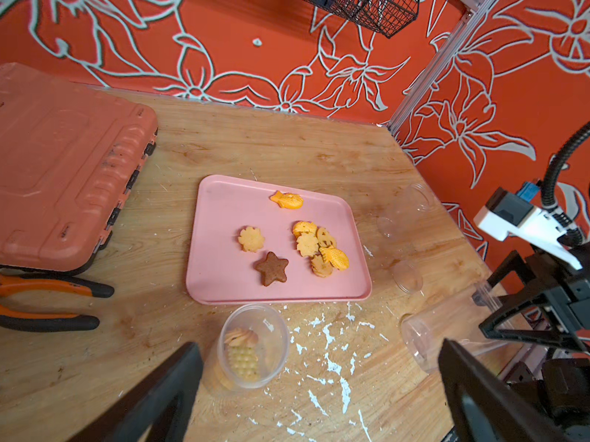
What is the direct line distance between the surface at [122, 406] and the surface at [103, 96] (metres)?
I'd say 0.466 metres.
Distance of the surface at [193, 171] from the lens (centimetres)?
The camera is 46.2 centimetres from the surface at [193, 171].
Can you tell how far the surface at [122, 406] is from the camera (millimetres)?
Maybe 73 millimetres.
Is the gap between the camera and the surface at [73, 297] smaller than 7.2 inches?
no
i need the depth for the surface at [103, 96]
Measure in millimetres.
Close to 401 millimetres.
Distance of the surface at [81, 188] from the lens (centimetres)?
Roughly 32.0 centimetres.
